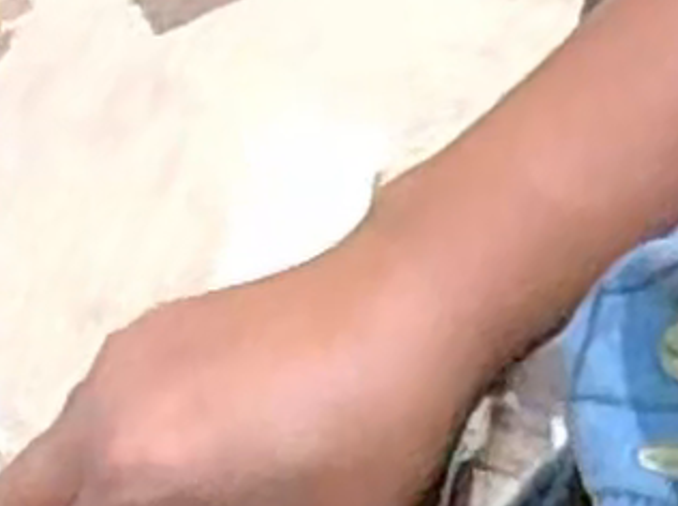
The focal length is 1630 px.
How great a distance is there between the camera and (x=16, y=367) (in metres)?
0.468

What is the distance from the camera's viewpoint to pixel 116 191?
0.503 metres

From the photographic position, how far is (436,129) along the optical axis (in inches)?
20.29

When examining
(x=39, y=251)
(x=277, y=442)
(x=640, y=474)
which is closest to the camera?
(x=640, y=474)

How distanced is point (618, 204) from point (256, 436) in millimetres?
95

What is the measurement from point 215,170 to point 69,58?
0.217ft

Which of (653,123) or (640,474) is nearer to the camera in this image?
(640,474)

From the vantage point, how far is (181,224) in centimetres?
49.8

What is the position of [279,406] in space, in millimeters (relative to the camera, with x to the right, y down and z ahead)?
(-13, 35, 368)

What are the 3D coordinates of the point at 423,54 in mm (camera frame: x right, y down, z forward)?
(27, -63, 528)

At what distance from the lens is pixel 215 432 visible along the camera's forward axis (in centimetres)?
36.5

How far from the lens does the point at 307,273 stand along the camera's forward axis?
391 millimetres

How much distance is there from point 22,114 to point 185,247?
7.2 centimetres

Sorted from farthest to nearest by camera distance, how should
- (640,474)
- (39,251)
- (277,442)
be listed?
(39,251) → (277,442) → (640,474)

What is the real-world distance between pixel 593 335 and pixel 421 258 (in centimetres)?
5.9

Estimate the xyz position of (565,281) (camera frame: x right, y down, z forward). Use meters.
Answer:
(0.051, 0.007, 0.371)

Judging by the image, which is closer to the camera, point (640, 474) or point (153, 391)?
point (640, 474)

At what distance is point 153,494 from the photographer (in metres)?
0.359

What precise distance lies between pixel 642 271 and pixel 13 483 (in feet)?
0.522

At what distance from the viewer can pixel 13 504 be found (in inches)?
15.22

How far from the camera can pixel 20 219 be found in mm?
494

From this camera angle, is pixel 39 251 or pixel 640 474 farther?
pixel 39 251

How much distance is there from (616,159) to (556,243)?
0.88 inches
